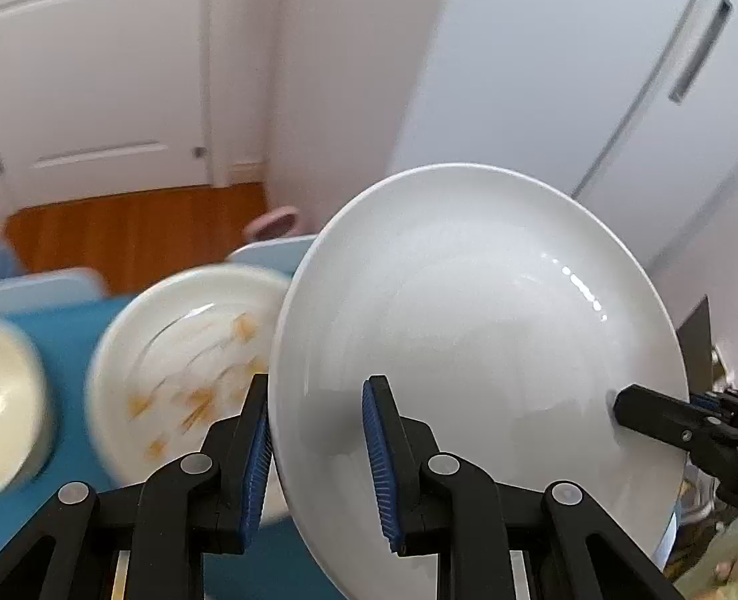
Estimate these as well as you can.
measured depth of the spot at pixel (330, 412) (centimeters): 12.5
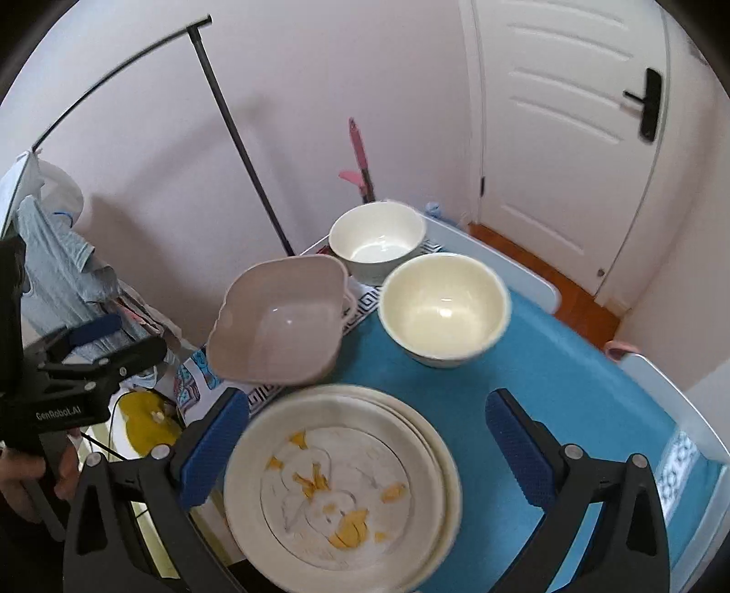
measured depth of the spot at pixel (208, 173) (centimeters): 54.8
